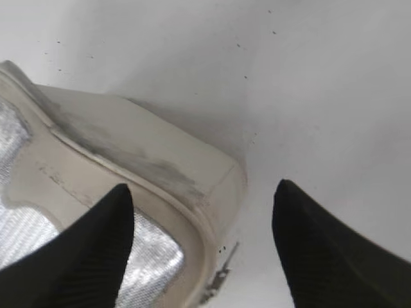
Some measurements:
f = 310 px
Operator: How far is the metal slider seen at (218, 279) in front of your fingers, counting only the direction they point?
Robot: 11.1 centimeters
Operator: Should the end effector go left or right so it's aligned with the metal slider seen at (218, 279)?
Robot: right
